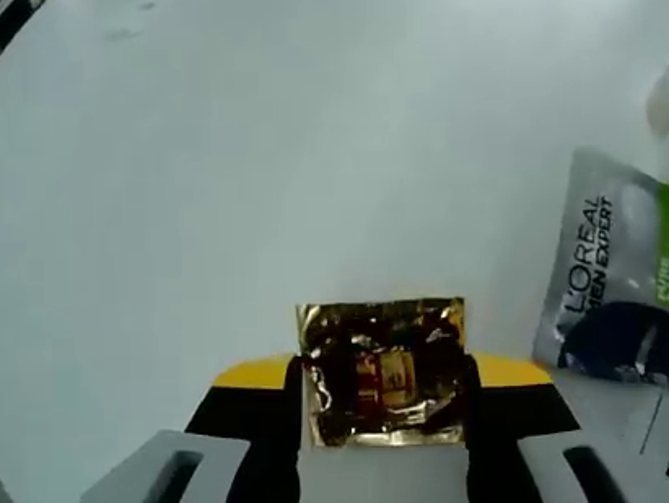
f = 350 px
**Question:** Let me know the depth of the crinkled gold foil sachet at column 381, row 373. No need to be exact.
**Answer:** 5 in.

**Question:** Quick one: the round white table at column 274, row 85 nearer the lens than the surface at column 331, row 399? Write 1 for yes and 0 for no.
**Answer:** 0

**Question:** i need the depth for the surface at column 555, row 135
No need to be exact.
**Answer:** 6 in.

**Question:** What's the camera's distance to the surface at column 637, row 137? No need to be exact.
**Answer:** 5 in.

**Question:** What's farther from the viewpoint: the surface at column 147, row 384 or the surface at column 148, row 121?
**Answer:** The surface at column 148, row 121.

**Question:** Is distance camera to the surface at column 590, row 354 smaller than 3 in? Write 1 for yes and 0 for no.
**Answer:** 0

